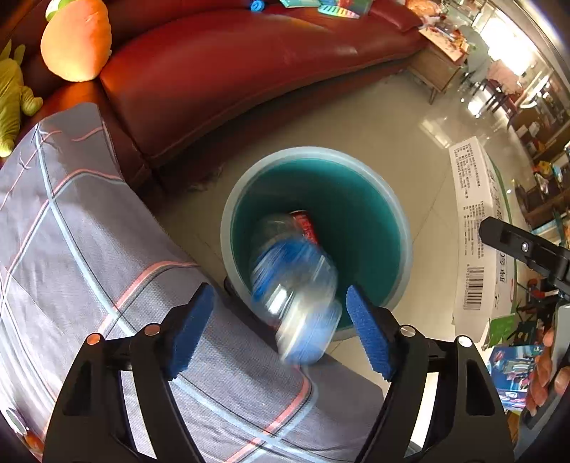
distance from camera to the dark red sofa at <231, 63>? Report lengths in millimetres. 352
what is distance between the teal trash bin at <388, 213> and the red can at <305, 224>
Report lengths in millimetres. 152
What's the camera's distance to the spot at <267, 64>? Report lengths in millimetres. 385
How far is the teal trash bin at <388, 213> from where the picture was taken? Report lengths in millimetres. 277
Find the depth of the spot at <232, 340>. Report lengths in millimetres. 142
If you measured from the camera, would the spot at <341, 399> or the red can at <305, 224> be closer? spot at <341, 399>
